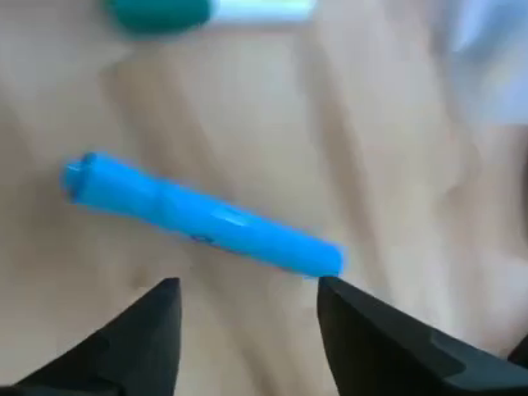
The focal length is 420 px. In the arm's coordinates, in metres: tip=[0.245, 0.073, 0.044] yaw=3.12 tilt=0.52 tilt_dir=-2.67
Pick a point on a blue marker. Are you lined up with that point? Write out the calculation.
Blue marker: at (200, 231)
Going straight down, the gripper lands at: (179, 261)
Offset right in the picture: about 0.004 m
Offset up in the picture: about 0.012 m
Picture right, in the arm's axes = (cos(yaw), sin(yaw)) = (cos(3.12), sin(3.12)) = (-1.000, 0.022)
Picture up, in the arm's axes = (-sin(yaw), cos(yaw)) = (-0.022, -1.000)
Move = offset right * picture right + offset up * picture up = 0.004 * (-1.000, 0.022) + 0.012 * (-0.022, -1.000) = (-0.004, -0.012) m
Target = tip + move = (0.245, 0.073) + (-0.004, -0.012) = (0.241, 0.061) m
Distance to move = sqrt((-0.004)^2 + (-0.012)^2) = 0.013 m
Lined up (within 0.02 m)? 0.013 < 0.02, so yes
